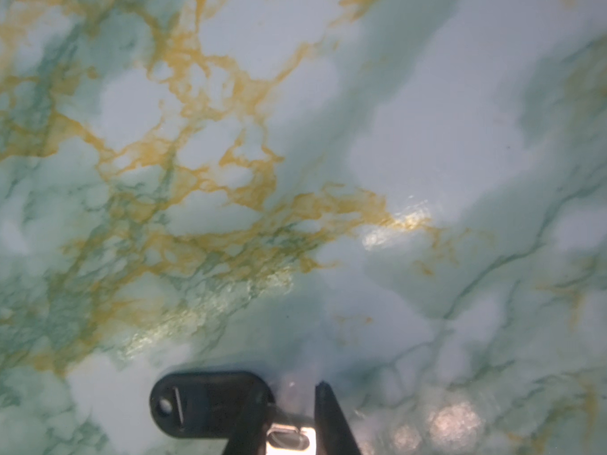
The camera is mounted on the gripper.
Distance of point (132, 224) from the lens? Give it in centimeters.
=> 10.4 cm
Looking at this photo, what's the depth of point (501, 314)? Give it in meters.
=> 0.096 m
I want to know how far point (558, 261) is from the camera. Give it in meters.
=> 0.093 m
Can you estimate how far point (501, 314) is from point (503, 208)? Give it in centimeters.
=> 3.1 cm
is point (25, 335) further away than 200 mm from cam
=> no
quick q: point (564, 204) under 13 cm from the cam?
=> yes
